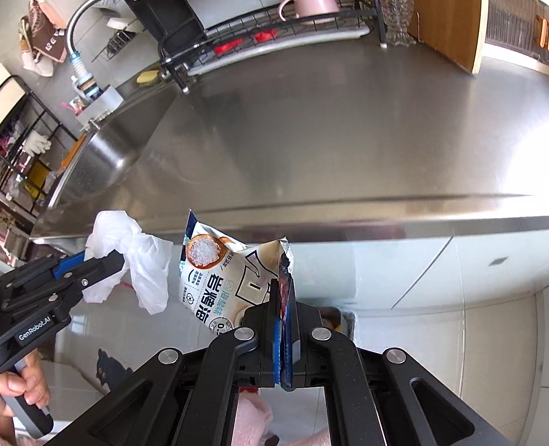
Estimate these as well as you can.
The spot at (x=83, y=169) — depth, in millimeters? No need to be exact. 663 millimeters.
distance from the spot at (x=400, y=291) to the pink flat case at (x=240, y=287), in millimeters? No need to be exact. I don't see a pink flat case.
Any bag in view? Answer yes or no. Yes.
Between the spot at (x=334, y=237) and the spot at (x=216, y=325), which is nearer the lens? The spot at (x=216, y=325).
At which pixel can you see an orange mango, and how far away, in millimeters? I can't find the orange mango in this picture.
